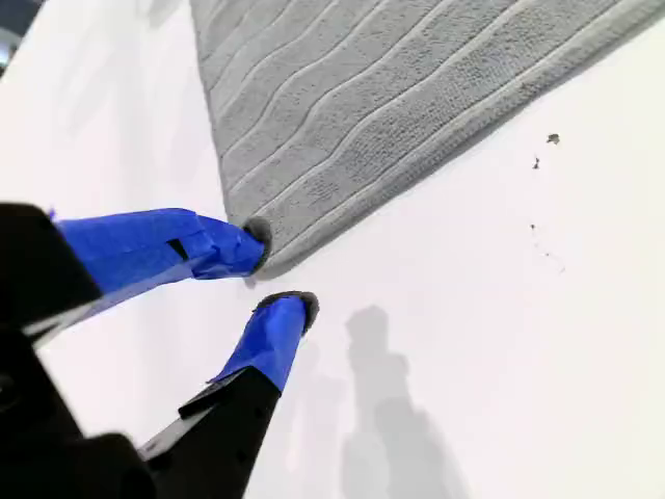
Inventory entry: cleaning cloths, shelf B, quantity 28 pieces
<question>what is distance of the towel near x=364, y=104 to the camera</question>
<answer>7.5 inches.</answer>
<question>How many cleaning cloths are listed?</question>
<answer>The entry lists 28 pieces.</answer>
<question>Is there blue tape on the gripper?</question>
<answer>Yes, both fingers are wrapped in blue tape.</answer>
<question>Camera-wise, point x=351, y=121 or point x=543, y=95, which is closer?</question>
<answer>Point x=543, y=95.</answer>
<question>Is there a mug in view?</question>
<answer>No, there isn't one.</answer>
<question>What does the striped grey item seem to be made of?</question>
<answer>It seems to be made of soft, textured fabric.</answer>
